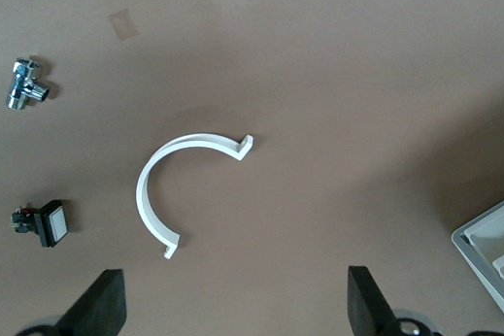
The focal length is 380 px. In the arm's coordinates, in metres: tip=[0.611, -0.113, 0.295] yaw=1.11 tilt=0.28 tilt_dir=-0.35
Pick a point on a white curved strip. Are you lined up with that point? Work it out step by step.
White curved strip: at (202, 140)
Where the gripper would land: (244, 95)
Error right in the image ≈ -0.052 m
Error up in the image ≈ -0.053 m
Image right, in the arm's axes = (cos(yaw), sin(yaw)) = (cos(1.11), sin(1.11)) = (0.445, 0.896)
Image up, in the arm's axes = (-sin(yaw), cos(yaw)) = (-0.896, 0.445)
Move = error right * image right + error up * image up = -0.052 * (0.445, 0.896) + (-0.053) * (-0.896, 0.445) = (0.024, -0.070) m
Goal = tip + move = (0.611, -0.113) + (0.024, -0.070) = (0.635, -0.183) m
Distance to move = sqrt(0.024^2 + (-0.070)^2) = 0.074 m
Lined up (within 0.02 m)? 0.074 >= 0.02, so no
